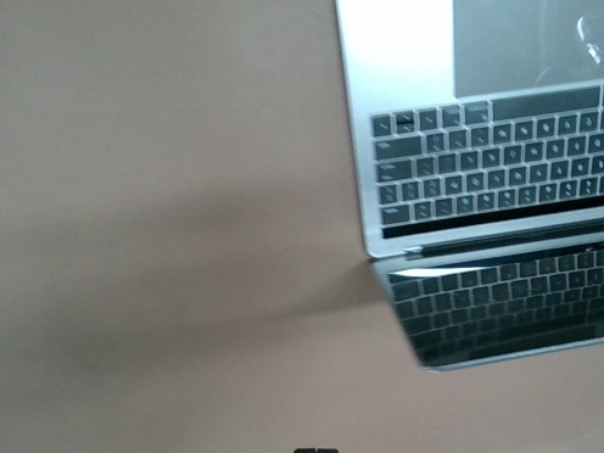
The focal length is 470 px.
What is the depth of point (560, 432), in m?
0.537
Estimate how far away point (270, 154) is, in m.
0.383
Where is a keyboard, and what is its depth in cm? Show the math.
Position in the image: (457, 165)
Edge pixels: (529, 95), (544, 211)
Apparent size = sqrt((544 - 529)**2 + (211 - 95)**2) = 117 px
True size ~ 9.9 cm
Distance = focal length * true size / apparent size = 470 * 9.9 / 117 = 39.8 cm
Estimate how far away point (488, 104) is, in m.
0.379
